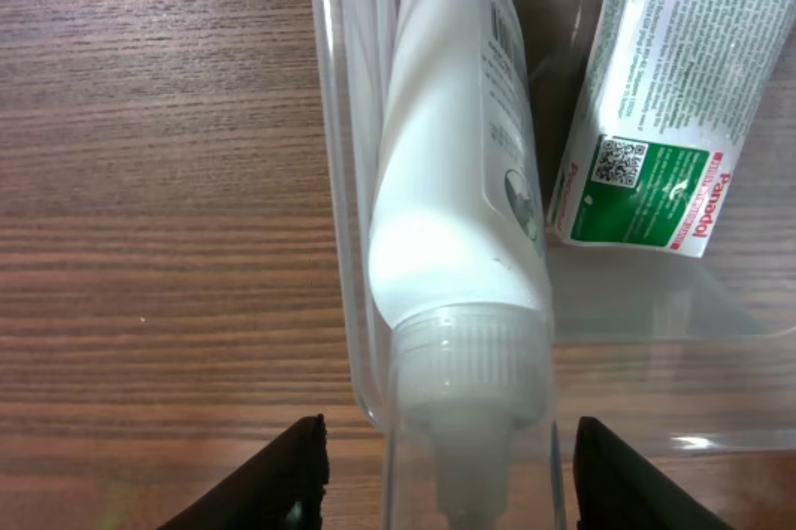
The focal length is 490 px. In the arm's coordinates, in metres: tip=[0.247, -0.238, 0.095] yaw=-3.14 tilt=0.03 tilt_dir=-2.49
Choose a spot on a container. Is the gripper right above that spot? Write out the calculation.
Container: pixel (745, 348)
Going straight down, the gripper lands at: (445, 242)
Gap right in the image ~ 0.136 m
Gap up in the image ~ -0.052 m
Image right, in the arm's axes = (cos(yaw), sin(yaw)) = (cos(-3.14), sin(-3.14)) = (-1.000, -0.002)
Image up, in the arm's axes = (-sin(yaw), cos(yaw)) = (0.002, -1.000)
Move = gap right * image right + gap up * image up = 0.136 * (-1.000, -0.002) + (-0.052) * (0.002, -1.000) = (-0.136, 0.052) m
Target = tip + move = (0.247, -0.238) + (-0.136, 0.052) = (0.111, -0.186) m
Distance to move = sqrt((-0.136)**2 + 0.052**2) = 0.146 m
Lined up (within 0.02 m)? 0.146 >= 0.02, so no
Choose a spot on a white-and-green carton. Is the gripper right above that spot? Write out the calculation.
White-and-green carton: pixel (683, 58)
Going straight down, the gripper lands at: (445, 242)
Gap right in the image ~ 0.062 m
Gap up in the image ~ 0.068 m
Image right, in the arm's axes = (cos(yaw), sin(yaw)) = (cos(-3.14), sin(-3.14)) = (-1.000, -0.002)
Image up, in the arm's axes = (-sin(yaw), cos(yaw)) = (0.002, -1.000)
Move = gap right * image right + gap up * image up = 0.062 * (-1.000, -0.002) + 0.068 * (0.002, -1.000) = (-0.062, -0.068) m
Target = tip + move = (0.247, -0.238) + (-0.062, -0.068) = (0.185, -0.306) m
Distance to move = sqrt((-0.062)**2 + (-0.068)**2) = 0.092 m
Lined up (within 0.02 m)? 0.092 >= 0.02, so no
